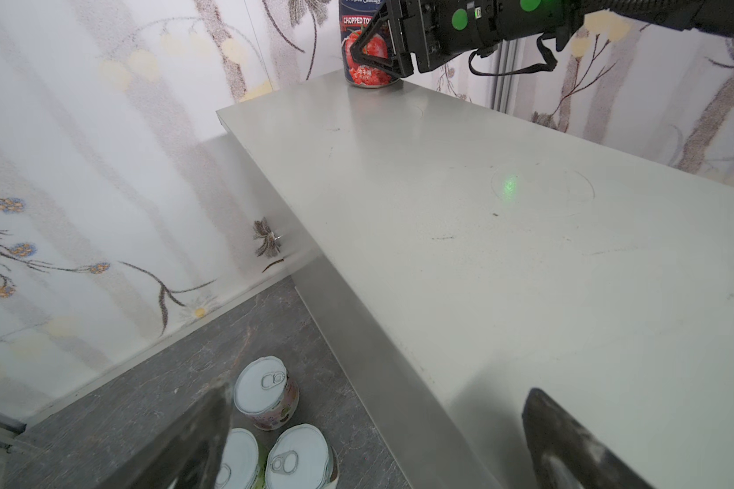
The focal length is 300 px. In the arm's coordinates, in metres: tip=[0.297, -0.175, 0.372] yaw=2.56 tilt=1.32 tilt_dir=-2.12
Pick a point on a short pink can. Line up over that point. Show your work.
Short pink can: pixel (267, 395)
Where the gripper would land: (378, 421)
Gap right in the picture ≈ -0.181 m
Gap up in the picture ≈ 0.129 m
Picture right, in the arm's axes = (cos(yaw), sin(yaw)) = (cos(2.56), sin(2.56)) = (-0.836, 0.549)
Picture up, in the arm's axes = (-sin(yaw), cos(yaw)) = (-0.549, -0.836)
Move = gap right * picture right + gap up * picture up = -0.181 * (-0.836, 0.549) + 0.129 * (-0.549, -0.836) = (0.080, -0.207) m
Target = tip + move = (0.297, -0.175) + (0.080, -0.207) = (0.377, -0.382) m
Length of the move = sqrt(0.080^2 + (-0.207)^2) = 0.222 m
Already lined up (within 0.02 m)? 0.222 >= 0.02, so no
